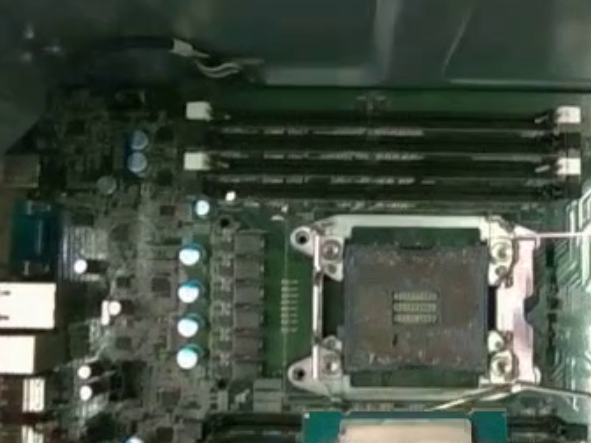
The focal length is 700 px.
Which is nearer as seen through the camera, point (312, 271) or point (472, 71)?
point (472, 71)

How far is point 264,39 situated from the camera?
0.241 meters

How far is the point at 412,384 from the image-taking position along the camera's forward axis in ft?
0.928

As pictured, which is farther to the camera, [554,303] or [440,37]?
[554,303]

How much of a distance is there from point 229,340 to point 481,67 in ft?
0.488

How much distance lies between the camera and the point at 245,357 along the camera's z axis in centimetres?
28.7

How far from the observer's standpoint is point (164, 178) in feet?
0.979

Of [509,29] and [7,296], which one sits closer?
[509,29]

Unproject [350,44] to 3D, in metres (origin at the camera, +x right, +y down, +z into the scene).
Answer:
(0.019, -0.061, 0.238)

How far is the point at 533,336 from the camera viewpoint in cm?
28.0

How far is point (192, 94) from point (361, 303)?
4.44 inches

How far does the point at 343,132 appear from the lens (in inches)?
11.49

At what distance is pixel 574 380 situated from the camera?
0.279m

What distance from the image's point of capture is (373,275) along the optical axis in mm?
286

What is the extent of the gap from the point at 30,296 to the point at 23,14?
0.105 meters

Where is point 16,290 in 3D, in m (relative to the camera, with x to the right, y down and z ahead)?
(-0.104, 0.026, 0.270)

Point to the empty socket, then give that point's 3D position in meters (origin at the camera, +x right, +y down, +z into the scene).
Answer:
(417, 306), at (0.050, 0.035, 0.284)

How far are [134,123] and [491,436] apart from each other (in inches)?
8.15
